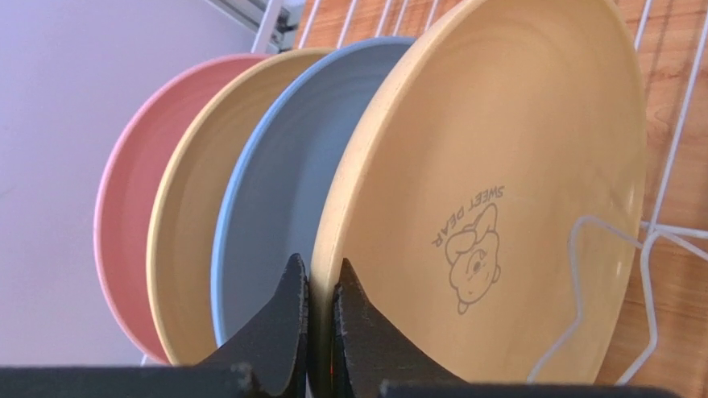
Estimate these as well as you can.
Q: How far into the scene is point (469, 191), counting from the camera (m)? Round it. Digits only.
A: 0.18
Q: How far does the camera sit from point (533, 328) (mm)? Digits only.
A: 217
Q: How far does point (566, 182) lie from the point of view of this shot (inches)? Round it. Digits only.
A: 8
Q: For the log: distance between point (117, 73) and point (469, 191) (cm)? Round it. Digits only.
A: 41
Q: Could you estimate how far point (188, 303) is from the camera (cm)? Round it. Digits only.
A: 20
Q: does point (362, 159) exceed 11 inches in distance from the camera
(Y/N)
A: N
